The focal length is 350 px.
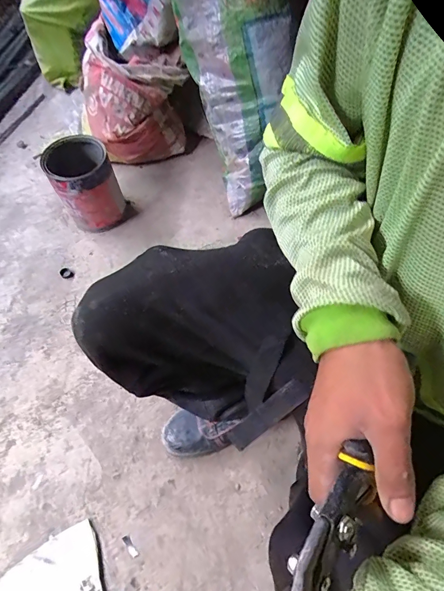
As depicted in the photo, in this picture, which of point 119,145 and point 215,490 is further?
point 119,145

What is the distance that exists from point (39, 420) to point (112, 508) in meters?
0.25

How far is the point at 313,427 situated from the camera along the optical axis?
0.24m

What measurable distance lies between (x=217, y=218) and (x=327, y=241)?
76.3cm

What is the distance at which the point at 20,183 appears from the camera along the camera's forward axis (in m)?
1.10

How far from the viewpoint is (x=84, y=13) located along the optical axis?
1334mm

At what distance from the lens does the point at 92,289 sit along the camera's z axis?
0.43 m

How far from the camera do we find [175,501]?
27.08 inches

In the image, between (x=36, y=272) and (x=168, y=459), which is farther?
(x=36, y=272)

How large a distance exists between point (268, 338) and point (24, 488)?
0.64 m

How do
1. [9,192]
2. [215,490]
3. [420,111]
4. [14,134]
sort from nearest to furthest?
[420,111] < [215,490] < [9,192] < [14,134]

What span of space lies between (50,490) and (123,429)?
0.17m

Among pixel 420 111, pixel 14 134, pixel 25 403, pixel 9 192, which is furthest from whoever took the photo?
pixel 14 134

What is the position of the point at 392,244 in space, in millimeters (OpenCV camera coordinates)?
(129, -39, 267)

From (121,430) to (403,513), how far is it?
0.65 metres

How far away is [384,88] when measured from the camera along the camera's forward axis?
23.2 centimetres

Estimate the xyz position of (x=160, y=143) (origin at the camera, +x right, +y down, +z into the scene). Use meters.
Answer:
(-0.184, -0.455, 1.055)

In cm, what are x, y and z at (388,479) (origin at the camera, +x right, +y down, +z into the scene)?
(10.0, 11.1, 21.4)

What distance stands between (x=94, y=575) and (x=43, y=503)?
0.540 feet

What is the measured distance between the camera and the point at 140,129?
100.7 cm

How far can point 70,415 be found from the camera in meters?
0.77

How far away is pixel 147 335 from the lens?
1.290 feet

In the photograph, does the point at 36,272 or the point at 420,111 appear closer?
the point at 420,111
